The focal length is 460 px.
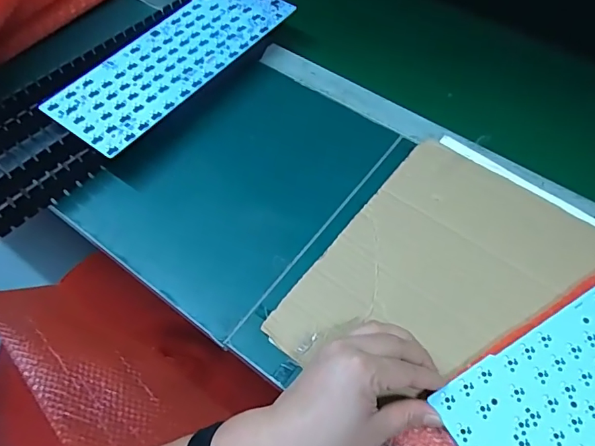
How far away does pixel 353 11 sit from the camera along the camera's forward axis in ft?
2.050

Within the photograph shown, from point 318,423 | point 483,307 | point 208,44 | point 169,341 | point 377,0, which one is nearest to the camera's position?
point 318,423

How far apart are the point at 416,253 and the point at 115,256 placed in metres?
0.292

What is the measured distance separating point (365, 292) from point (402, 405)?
106 mm

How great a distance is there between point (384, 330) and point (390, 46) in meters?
0.419

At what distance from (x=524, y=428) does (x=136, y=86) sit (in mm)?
503

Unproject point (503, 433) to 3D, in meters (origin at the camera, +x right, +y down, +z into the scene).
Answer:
(0.154, 0.157, 0.344)

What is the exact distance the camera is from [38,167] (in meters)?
0.488

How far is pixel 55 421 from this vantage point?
0.653 metres

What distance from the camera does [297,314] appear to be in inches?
16.14

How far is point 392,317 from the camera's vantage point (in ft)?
1.340

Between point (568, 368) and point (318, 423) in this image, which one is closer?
point (318, 423)

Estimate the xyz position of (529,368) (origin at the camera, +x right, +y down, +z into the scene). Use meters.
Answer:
(0.185, 0.116, 0.369)

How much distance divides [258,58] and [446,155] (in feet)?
0.884

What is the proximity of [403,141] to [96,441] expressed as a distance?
566mm

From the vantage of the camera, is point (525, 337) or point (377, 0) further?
point (377, 0)

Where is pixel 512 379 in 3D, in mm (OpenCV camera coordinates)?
(170, 124, 364)

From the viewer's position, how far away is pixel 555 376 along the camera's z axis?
36.4 centimetres

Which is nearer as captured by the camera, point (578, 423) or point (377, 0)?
point (578, 423)

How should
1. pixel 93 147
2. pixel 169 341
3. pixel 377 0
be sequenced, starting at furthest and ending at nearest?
pixel 169 341
pixel 377 0
pixel 93 147

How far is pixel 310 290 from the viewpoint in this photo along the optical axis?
421mm

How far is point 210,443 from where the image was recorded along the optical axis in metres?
0.332

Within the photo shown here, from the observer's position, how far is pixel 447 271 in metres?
0.435
